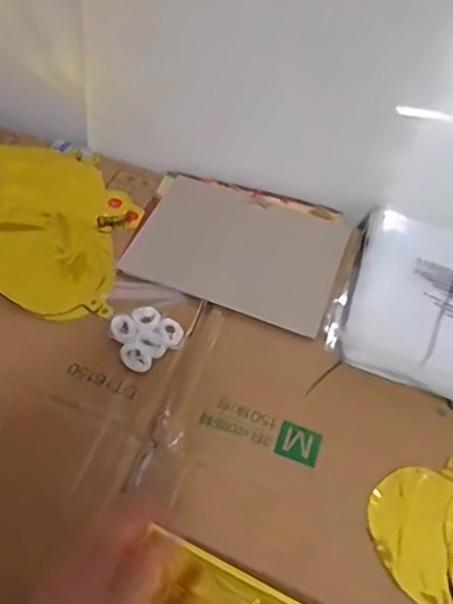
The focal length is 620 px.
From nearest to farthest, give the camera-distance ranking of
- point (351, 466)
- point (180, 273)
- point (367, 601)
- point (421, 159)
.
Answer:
1. point (367, 601)
2. point (351, 466)
3. point (180, 273)
4. point (421, 159)

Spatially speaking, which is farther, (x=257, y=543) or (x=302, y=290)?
(x=302, y=290)

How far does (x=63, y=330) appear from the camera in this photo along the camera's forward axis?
0.56 m

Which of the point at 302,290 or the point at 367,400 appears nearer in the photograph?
the point at 367,400

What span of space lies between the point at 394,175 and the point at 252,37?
0.710ft

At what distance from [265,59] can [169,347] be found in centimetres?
34.7

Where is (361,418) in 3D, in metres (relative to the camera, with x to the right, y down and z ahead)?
(0.110, 0.099, 0.540)

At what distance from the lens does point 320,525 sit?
1.546ft

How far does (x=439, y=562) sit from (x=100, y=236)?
420 millimetres

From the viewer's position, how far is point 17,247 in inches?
23.91

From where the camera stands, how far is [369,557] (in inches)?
18.16

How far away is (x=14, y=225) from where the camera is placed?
0.62 meters

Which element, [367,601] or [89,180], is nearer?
[367,601]

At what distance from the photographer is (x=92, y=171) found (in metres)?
0.72

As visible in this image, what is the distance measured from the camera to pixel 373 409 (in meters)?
0.55

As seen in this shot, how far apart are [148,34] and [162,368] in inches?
14.25

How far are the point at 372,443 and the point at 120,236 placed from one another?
1.049 feet

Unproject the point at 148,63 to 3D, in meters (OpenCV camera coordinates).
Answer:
(-0.088, -0.258, 0.684)

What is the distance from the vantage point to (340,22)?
2.216 ft

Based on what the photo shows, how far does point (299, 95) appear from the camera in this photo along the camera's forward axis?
71.8cm

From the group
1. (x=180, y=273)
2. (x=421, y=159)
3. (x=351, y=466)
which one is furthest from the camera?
(x=421, y=159)

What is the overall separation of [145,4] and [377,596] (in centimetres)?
57.5

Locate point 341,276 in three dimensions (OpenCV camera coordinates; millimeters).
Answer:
(110, -24, 646)
